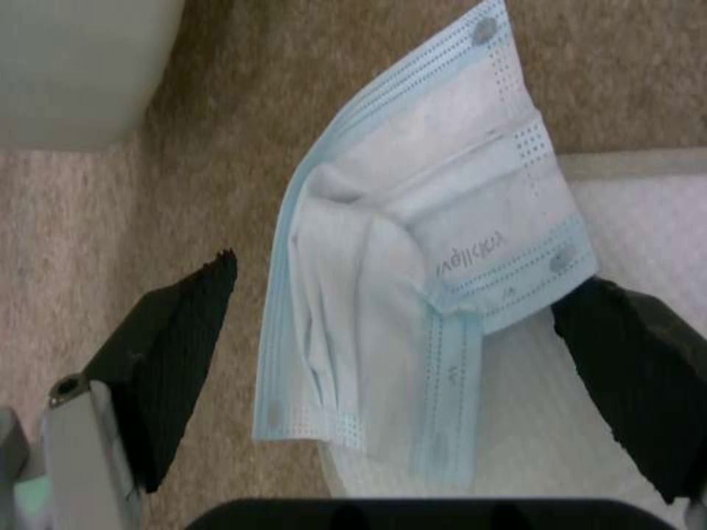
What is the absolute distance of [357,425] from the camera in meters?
0.128

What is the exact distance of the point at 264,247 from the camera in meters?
0.183

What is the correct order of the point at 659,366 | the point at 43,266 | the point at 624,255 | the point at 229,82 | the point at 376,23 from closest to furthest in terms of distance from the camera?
the point at 659,366 → the point at 624,255 → the point at 376,23 → the point at 229,82 → the point at 43,266

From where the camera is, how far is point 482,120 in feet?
0.401

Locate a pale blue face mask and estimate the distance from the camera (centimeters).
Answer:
[412, 295], 12.1 centimeters

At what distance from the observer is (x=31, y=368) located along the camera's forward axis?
11.56 inches

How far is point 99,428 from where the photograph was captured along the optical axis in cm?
6.3

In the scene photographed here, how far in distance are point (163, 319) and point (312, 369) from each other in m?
0.062

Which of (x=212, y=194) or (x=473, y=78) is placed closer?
(x=473, y=78)

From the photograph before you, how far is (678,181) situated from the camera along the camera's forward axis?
10.3 centimetres

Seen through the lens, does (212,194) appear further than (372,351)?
Yes

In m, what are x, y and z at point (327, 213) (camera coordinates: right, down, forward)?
(-0.010, -0.015, 0.132)

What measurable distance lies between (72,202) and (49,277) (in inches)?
2.07

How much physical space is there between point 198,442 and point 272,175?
118 millimetres

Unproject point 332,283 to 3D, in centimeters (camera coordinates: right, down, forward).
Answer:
(-0.8, 0.5, 13.0)

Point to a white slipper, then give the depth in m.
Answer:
(626, 220), 0.107 m

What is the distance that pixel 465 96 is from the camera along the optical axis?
125mm

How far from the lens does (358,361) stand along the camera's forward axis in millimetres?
127
